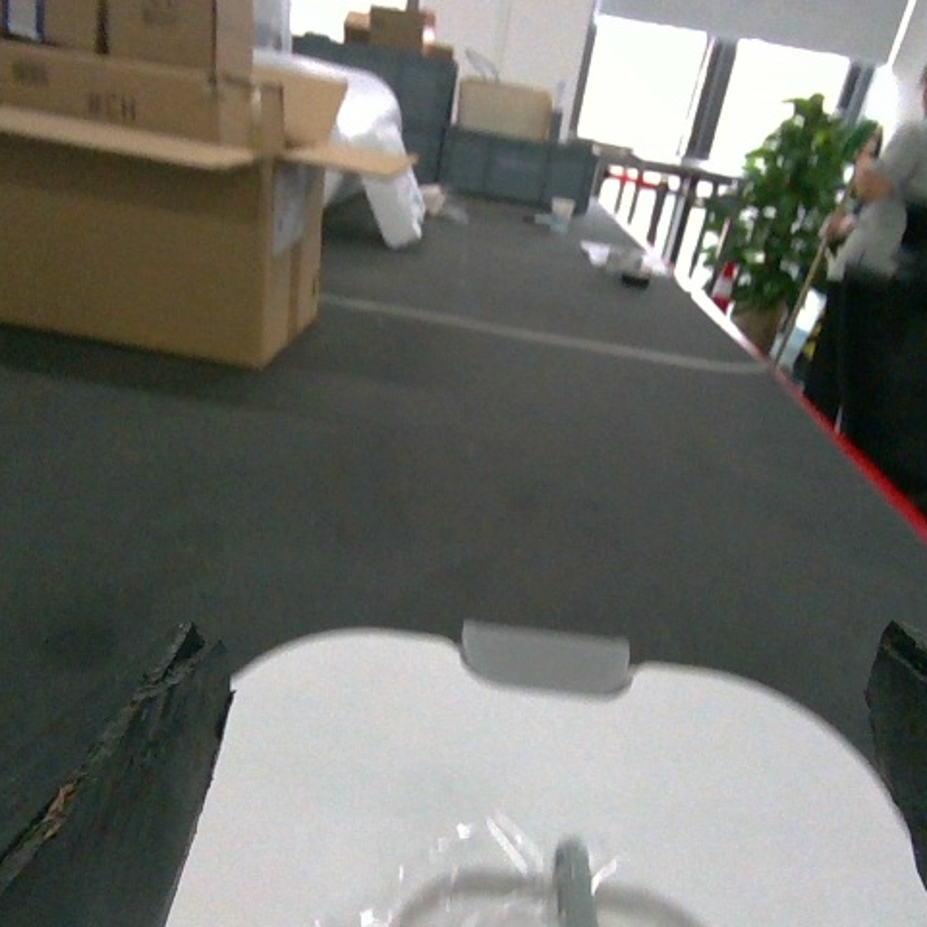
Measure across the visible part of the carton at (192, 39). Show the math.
Actual size ~ 15.6 cm
Endpoints: (107, 39), (253, 39)
Size in the image = 253 - 107 = 146 px
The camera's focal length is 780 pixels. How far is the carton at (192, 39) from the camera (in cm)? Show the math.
Depth = focal length * actual size / size in the image = 780 * 15.6 / 146 = 83.3 cm
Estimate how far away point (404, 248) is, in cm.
175.1
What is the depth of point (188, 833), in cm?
9.1
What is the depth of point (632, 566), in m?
0.698
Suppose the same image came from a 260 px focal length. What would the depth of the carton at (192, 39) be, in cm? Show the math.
Depth = focal length * actual size / size in the image = 260 * 15.6 / 146 = 27.8 cm
